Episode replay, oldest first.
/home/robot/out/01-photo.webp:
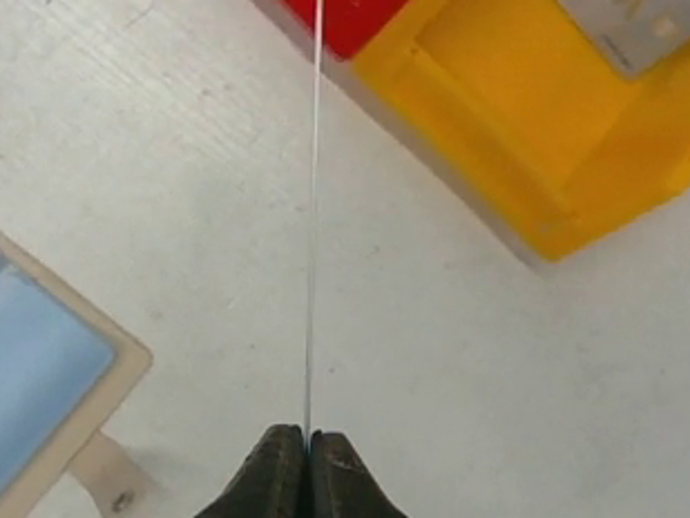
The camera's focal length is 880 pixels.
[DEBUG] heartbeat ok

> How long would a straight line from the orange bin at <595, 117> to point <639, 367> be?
roughly 0.120 m
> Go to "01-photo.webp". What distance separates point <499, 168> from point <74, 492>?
roughly 0.228 m
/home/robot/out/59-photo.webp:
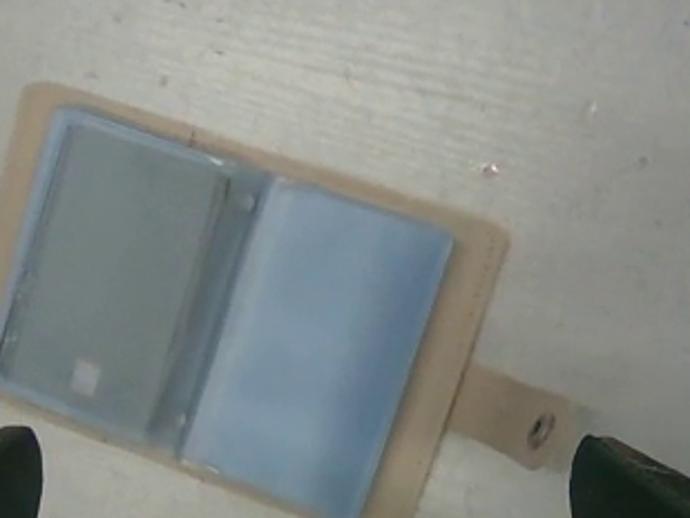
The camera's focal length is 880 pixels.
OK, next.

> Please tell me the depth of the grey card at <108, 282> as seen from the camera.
roughly 0.280 m
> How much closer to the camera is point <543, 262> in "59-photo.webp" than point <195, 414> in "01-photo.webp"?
0.121 m
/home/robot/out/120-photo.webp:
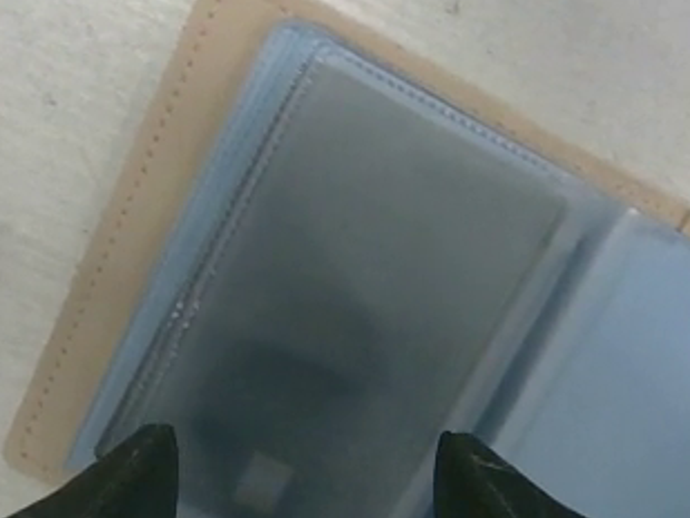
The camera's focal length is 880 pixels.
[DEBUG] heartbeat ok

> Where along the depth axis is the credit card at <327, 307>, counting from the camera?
roughly 0.167 m
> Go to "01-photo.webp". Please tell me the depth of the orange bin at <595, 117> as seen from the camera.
roughly 0.405 m
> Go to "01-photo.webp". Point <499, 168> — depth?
roughly 0.360 m
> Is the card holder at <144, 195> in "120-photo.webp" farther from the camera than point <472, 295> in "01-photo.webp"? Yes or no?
no
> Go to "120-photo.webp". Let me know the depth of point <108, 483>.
roughly 0.110 m
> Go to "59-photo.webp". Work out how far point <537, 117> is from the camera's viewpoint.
roughly 0.262 m
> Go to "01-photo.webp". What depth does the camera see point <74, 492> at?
roughly 0.376 m
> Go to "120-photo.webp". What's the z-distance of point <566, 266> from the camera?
roughly 0.174 m
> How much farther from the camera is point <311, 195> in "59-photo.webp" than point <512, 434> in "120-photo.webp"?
0.094 m
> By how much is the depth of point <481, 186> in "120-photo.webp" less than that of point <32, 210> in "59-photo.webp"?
0.120 m
